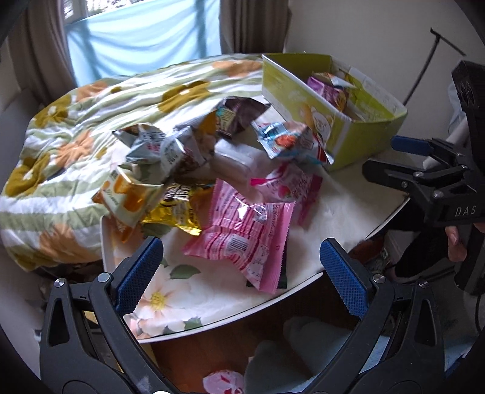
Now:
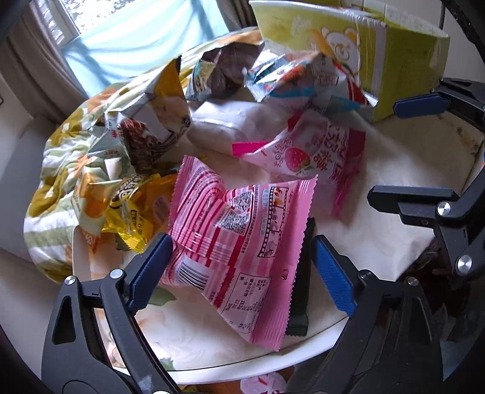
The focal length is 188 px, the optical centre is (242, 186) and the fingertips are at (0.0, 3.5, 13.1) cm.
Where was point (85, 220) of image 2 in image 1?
[122, 212]
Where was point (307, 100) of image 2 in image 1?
[293, 157]
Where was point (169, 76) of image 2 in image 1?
[210, 120]
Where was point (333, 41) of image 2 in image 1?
[316, 117]
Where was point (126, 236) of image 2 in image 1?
[177, 227]
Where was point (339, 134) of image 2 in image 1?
[307, 180]
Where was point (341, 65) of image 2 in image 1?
[317, 133]
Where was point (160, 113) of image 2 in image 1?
[198, 144]
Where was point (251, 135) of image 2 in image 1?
[254, 171]
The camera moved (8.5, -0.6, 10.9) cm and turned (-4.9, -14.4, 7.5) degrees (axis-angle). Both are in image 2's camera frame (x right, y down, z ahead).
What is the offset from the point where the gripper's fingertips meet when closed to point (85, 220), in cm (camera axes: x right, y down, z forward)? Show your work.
Same point in image 1: (122, 212)
Lens distortion: too large to triangulate
Depth by eye ≈ 16.6 cm
Right of the camera ≈ -19.4 cm
Down from the camera ≈ 4.1 cm
Offset = (right, down, depth) − fingertips = (-19.4, 4.1, 16.6) − (0.0, 3.5, 13.1) = (-19.4, 0.6, 3.5) cm
Between the fingers? no
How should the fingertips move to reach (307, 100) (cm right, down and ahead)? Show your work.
Same point in image 1: (293, 157)
Lens distortion: too large to triangulate
Depth by eye ≈ 15.3 cm
Right of the camera ≈ 6.0 cm
Down from the camera ≈ -8.0 cm
Offset = (right, down, depth) − fingertips = (6.0, -8.0, 15.3) − (0.0, 3.5, 13.1) = (6.0, -11.5, 2.2) cm
Between the fingers? no
